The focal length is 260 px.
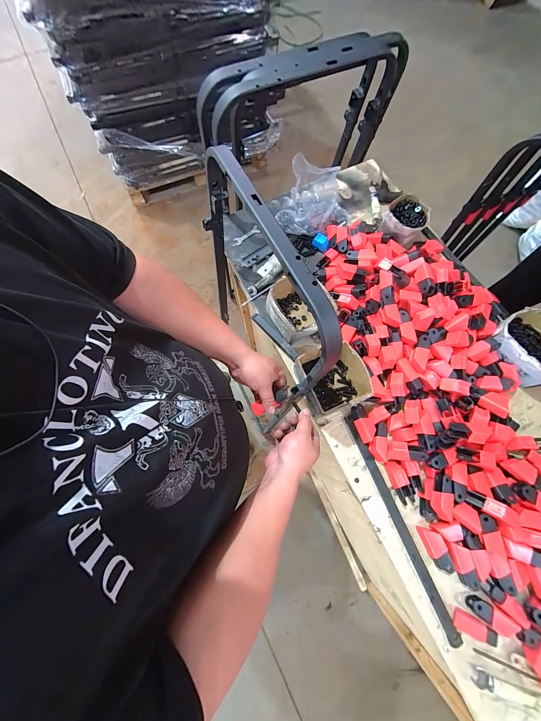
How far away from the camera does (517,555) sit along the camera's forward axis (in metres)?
0.529

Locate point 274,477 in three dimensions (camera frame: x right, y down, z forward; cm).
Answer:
(0.6, 18.4, 40.4)

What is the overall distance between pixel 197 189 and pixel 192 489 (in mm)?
2140

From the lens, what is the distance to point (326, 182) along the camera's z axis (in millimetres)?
804

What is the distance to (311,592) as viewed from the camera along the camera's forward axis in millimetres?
1181

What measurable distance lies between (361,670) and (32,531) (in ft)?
5.791

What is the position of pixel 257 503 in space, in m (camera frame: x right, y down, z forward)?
(-0.018, 0.207, 0.370)

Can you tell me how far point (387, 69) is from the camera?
2.149 ft

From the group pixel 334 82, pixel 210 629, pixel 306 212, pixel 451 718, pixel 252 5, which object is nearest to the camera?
pixel 210 629

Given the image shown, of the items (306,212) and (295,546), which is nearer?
(306,212)

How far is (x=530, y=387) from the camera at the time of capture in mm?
674

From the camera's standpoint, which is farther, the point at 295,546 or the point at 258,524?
the point at 295,546

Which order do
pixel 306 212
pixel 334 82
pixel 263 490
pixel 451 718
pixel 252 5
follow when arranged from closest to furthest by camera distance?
pixel 263 490
pixel 306 212
pixel 451 718
pixel 252 5
pixel 334 82

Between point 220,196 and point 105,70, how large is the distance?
1404 millimetres

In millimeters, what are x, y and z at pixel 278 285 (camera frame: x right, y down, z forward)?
(20, -193, 657)

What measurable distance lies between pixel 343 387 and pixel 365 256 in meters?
0.374

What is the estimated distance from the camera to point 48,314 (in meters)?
0.182

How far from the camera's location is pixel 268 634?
1161mm

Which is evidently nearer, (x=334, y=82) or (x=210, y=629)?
(x=210, y=629)

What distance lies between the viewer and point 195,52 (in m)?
1.324

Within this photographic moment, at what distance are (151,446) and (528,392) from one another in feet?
2.991

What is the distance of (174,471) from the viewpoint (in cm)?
25.0

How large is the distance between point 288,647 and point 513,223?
9.544 feet
